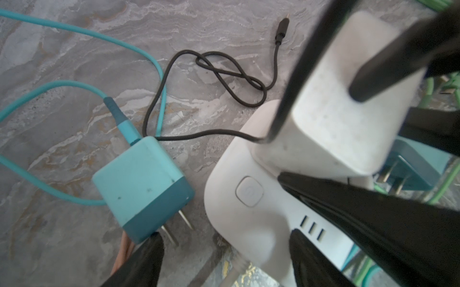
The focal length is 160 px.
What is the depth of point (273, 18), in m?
0.163
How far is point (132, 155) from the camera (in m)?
0.094
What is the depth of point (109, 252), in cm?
11.3
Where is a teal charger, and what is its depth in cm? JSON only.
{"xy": [144, 187], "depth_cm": 9.0}
